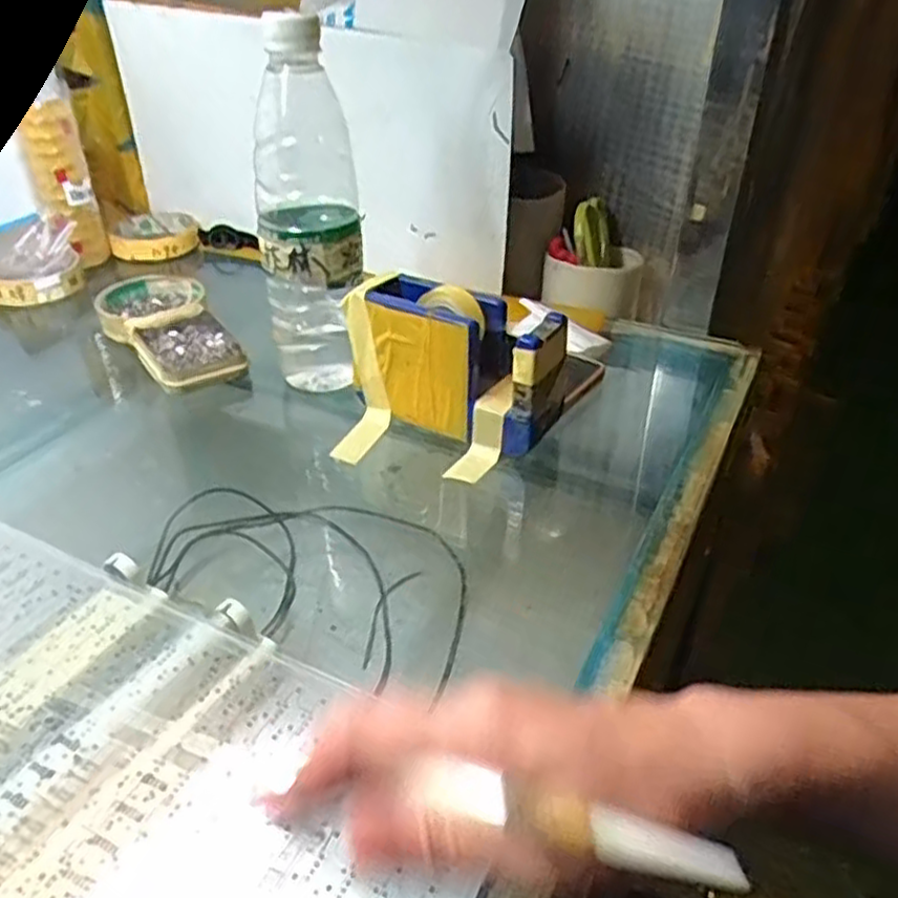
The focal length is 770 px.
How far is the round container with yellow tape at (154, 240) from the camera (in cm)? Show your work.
Edge pixels: (108, 239), (199, 235)
Real span ≈ 9.2 cm
Apparent span = √((199 - 108)² + (239 - 235)²) = 91 px
Distance = focal length × real span / apparent span = 770 × 9.2 / 91 = 77.8 cm
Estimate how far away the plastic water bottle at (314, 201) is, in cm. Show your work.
Edge pixels: (287, 11), (326, 393)
Real span ≈ 24.8 cm
Apparent span = √((326 - 287)² + (393 - 11)²) = 384 px
Distance = focal length × real span / apparent span = 770 × 24.8 / 384 = 49.7 cm
